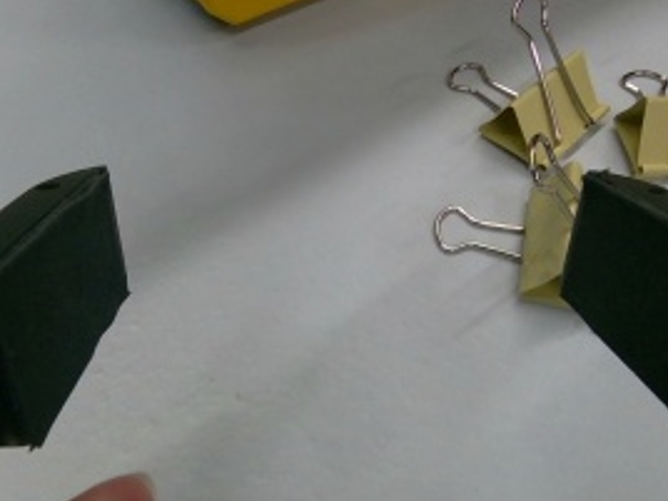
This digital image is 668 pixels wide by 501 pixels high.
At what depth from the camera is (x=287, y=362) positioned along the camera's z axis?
15.4 centimetres

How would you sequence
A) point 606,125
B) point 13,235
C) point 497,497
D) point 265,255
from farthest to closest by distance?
point 606,125, point 265,255, point 497,497, point 13,235

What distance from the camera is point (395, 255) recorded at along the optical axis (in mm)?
174

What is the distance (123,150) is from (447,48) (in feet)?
0.45

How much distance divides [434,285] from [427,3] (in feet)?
0.47

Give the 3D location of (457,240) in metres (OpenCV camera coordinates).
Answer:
(0.040, -0.003, 0.178)

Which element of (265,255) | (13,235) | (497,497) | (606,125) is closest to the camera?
(13,235)

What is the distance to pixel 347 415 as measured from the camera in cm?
14.7

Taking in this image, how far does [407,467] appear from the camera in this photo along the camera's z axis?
140 millimetres

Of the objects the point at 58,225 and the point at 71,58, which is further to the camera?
the point at 71,58

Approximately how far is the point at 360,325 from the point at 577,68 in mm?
122

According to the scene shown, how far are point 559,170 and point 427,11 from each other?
10.4 centimetres

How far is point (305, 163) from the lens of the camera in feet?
0.63

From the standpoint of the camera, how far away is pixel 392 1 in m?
0.24

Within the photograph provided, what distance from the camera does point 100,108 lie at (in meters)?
0.20

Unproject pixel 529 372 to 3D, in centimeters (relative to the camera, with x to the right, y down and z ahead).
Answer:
(5.5, 3.5, 15.5)

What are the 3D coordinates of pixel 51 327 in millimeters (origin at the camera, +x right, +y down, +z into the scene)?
(-41, 11, 76)

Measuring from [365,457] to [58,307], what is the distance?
3.62 inches

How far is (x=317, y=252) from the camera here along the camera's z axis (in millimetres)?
173

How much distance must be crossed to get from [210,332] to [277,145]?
0.248ft

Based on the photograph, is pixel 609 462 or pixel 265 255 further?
pixel 265 255

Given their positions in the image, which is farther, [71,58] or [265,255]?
[71,58]

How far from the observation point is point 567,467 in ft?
0.47
